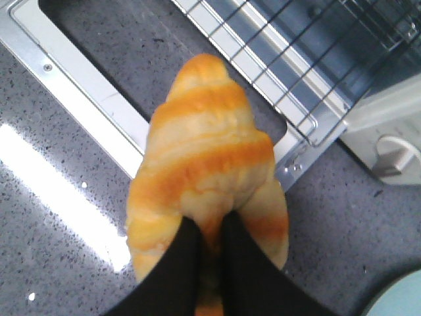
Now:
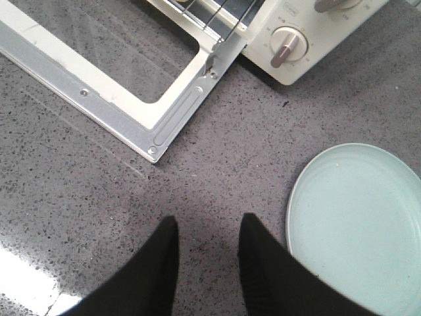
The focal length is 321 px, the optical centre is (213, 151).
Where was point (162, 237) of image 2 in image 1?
on the gripper
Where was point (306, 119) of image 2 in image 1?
[400, 216]
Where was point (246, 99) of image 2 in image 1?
[331, 183]
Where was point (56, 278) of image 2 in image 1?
out of view
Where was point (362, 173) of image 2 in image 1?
out of view
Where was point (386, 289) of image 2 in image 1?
out of view
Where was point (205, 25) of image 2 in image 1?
[299, 102]
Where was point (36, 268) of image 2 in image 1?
out of view
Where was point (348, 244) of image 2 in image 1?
out of view
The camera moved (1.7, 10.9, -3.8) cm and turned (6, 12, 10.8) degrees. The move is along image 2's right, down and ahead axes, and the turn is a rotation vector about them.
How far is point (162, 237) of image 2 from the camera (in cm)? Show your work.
Match in image 1: it moves with the camera, so can't triangulate
Depth by eye ~ 9.5 cm
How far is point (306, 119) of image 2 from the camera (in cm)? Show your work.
Match in image 1: (400, 216)
Lens distortion: small
Without the rotation = (400, 216) rotated by (-6, -12, -10.8) degrees = (333, 216)
Disparity in y = 216 - 119 = 97 px
Pixels from centre = 216 - 151 = 65 px
Depth = (focal length * move down - pixels from centre * move ahead) / disparity = (321 * 10.9 - 65 * (-3.8)) / 97 = (3498.9 - (-247)) / 97 = 3745.9 / 97 = 38.6 cm
